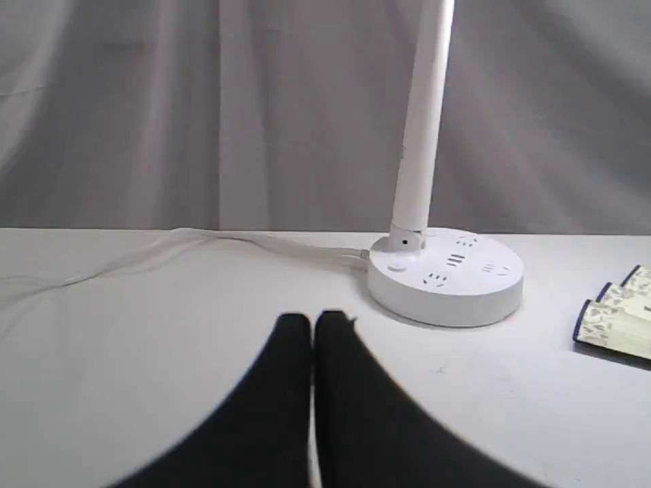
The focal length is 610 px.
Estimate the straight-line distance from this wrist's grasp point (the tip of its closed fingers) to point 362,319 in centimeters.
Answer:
42.0

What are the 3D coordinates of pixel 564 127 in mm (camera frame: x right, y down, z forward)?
(568, -278, 1470)

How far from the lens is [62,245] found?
66.7cm

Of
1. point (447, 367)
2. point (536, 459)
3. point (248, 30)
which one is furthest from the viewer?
point (248, 30)

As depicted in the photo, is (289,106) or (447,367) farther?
(289,106)

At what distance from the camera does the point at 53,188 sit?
4.859 feet

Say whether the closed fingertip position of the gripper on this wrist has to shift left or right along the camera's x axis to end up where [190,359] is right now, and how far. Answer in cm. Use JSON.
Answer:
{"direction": "left", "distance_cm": 10.3}

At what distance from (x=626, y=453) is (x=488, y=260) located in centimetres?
21.3

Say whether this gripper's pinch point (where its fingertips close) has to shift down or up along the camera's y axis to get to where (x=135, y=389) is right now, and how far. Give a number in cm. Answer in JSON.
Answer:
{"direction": "down", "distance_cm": 8.4}

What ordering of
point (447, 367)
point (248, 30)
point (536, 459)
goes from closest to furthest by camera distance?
point (536, 459) < point (447, 367) < point (248, 30)

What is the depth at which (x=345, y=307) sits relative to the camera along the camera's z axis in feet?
1.828

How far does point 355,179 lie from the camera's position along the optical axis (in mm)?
1430

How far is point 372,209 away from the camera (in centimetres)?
144.9

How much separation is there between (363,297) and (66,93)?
44.07 inches

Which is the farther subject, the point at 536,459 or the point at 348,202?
the point at 348,202

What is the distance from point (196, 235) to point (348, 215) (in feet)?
2.601

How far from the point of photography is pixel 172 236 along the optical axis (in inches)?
27.10

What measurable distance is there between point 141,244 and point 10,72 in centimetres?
97.7

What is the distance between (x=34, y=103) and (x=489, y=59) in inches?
42.00

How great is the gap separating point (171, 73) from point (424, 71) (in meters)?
0.994

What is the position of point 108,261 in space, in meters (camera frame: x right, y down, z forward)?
(-0.227, 0.018, 0.634)

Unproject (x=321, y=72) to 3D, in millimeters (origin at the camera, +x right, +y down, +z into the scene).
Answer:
(-10, -389, 1363)

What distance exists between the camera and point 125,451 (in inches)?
15.60

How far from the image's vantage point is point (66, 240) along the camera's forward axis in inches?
26.68

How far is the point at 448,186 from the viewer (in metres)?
1.500

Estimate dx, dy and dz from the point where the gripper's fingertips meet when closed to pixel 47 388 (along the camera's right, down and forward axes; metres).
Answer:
(-0.201, 0.083, 0.327)

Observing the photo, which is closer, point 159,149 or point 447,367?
point 447,367
